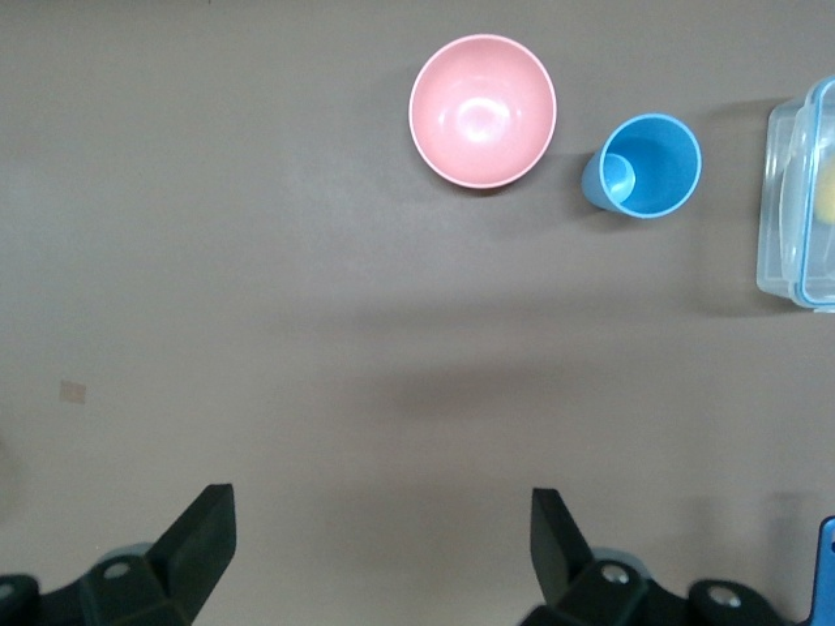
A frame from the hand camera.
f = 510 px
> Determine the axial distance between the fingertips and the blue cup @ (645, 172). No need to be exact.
35 cm
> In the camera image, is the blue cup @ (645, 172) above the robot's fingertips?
yes
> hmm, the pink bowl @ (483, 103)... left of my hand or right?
right
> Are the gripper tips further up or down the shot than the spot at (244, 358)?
down
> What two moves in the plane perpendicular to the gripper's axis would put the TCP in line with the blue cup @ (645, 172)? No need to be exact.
right by 23 cm; up by 16 cm
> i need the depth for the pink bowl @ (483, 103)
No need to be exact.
49 cm
